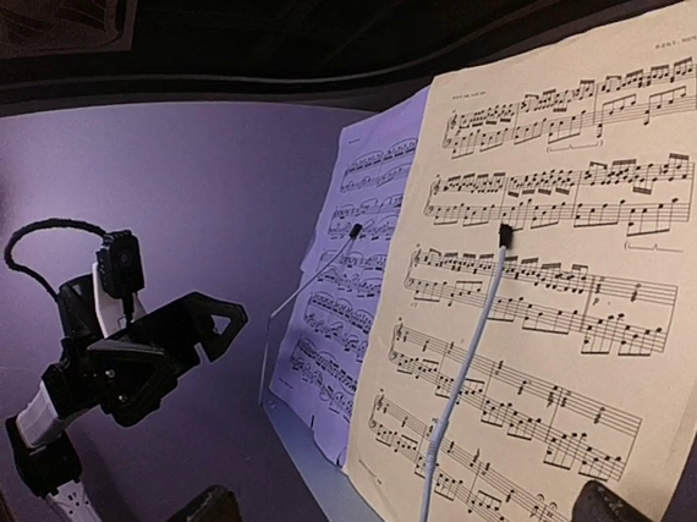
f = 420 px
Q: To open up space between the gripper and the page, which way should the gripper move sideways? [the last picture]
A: Left.
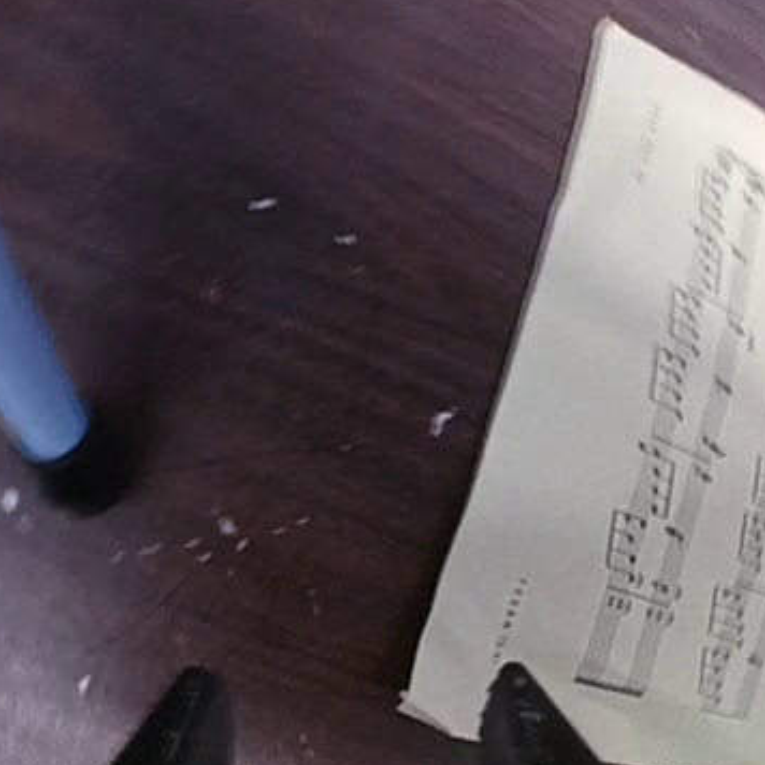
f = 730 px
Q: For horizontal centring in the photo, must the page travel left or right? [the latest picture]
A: Left.
